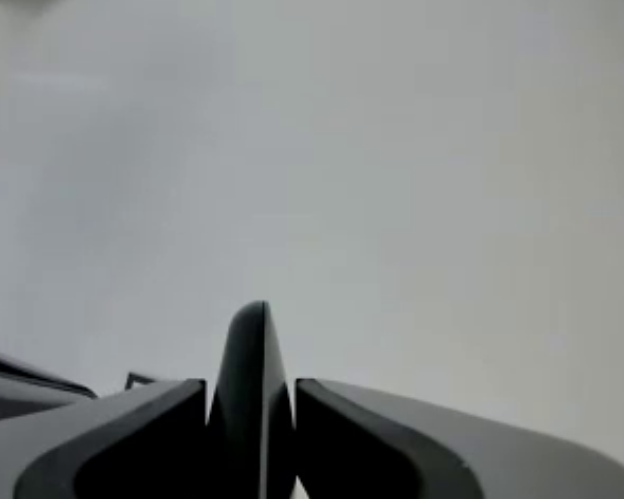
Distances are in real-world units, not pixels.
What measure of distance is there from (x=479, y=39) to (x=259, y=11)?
0.56 metres

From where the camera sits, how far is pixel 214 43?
0.75 m

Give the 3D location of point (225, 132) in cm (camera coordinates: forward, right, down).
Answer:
(67.2, -19.1, -26.7)

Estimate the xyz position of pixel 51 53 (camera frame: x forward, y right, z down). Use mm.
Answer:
(1014, -1174, -916)

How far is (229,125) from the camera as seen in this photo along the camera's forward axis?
2.204 feet

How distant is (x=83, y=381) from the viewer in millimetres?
616

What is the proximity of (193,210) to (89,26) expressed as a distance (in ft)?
3.81

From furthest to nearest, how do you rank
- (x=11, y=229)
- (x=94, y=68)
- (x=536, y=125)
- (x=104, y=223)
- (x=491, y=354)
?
(x=94, y=68) > (x=11, y=229) > (x=104, y=223) > (x=536, y=125) > (x=491, y=354)

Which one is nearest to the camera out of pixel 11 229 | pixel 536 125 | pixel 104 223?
pixel 536 125

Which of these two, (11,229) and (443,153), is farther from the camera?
(11,229)

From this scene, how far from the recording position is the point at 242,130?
2.174 feet

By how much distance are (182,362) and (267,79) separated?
65.1 cm

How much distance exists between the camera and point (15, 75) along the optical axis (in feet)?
3.58

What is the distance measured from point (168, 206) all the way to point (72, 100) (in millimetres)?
703

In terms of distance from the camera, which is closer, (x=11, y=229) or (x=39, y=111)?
(x=11, y=229)

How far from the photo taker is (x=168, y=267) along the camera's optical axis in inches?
24.84

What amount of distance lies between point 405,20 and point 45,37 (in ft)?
5.79

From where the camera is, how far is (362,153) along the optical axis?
1.942ft

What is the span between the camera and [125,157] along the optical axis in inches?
28.72

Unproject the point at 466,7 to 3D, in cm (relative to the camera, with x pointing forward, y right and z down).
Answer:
(60.8, 38.0, -54.2)

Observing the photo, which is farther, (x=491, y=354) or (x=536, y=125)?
(x=536, y=125)

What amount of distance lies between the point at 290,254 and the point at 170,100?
1.794 feet

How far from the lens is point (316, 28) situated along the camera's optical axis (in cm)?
68.0
